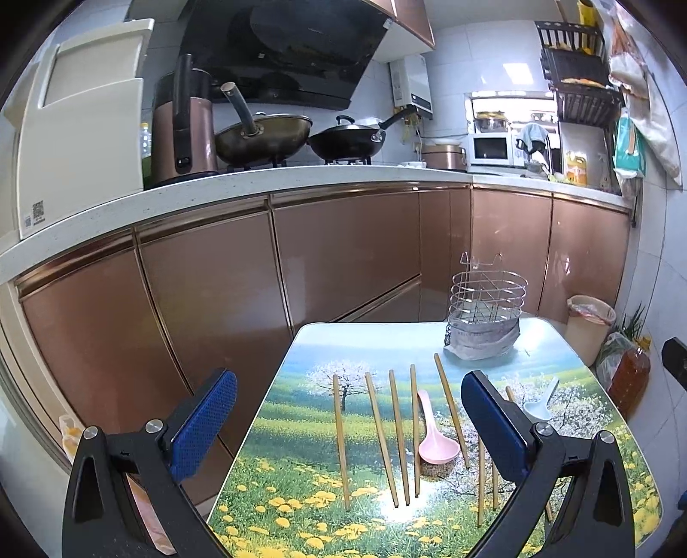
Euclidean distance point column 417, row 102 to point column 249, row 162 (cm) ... 135.8
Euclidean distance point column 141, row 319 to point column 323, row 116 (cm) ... 121.2
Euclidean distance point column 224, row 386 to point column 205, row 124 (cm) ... 51.6
